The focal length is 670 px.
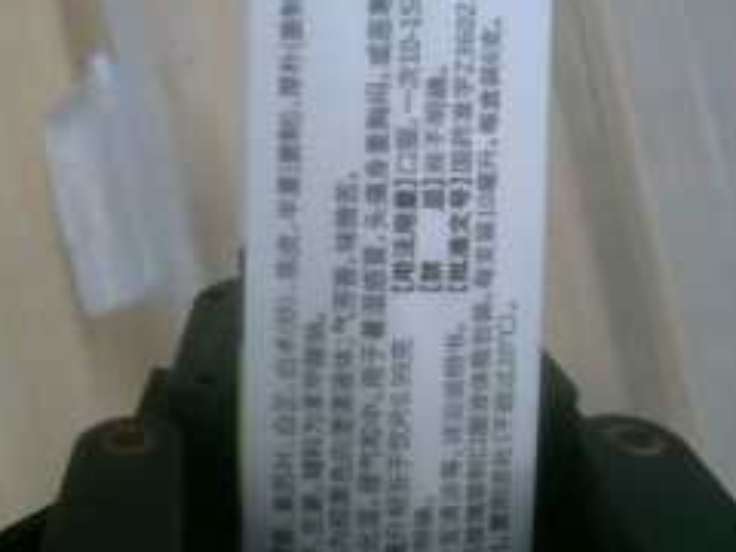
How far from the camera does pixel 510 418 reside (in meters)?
0.07

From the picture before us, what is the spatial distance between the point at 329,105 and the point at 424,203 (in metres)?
0.01

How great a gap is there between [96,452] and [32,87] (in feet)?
0.78

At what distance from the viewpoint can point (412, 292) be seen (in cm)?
6.9

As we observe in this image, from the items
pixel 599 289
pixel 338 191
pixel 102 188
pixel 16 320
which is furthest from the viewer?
pixel 599 289

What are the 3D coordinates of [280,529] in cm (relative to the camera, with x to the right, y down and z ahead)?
(-0.9, 2.6, 6.8)

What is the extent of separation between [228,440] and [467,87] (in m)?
0.05

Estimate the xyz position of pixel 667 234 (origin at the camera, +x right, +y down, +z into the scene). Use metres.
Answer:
(0.129, -0.018, 0.312)

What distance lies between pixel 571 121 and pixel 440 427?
258 mm

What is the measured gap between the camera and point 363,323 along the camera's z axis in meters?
0.07

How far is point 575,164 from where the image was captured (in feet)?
0.99

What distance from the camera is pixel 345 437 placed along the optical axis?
6.8 centimetres

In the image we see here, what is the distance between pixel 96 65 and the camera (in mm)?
168

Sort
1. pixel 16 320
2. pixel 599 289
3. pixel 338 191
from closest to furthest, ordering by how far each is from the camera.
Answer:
pixel 338 191 → pixel 16 320 → pixel 599 289

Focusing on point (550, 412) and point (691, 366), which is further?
point (691, 366)

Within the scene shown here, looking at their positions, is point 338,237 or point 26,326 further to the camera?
point 26,326

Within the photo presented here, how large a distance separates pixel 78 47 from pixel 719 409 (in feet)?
1.04

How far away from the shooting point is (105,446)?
0.07 meters

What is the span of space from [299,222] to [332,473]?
2.6cm

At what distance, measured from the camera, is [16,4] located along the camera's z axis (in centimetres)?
25.3

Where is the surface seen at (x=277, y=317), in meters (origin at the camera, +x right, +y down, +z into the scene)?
(-0.009, 0.004, 0.067)

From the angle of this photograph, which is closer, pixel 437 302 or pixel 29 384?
pixel 437 302

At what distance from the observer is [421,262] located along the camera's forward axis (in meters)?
0.07
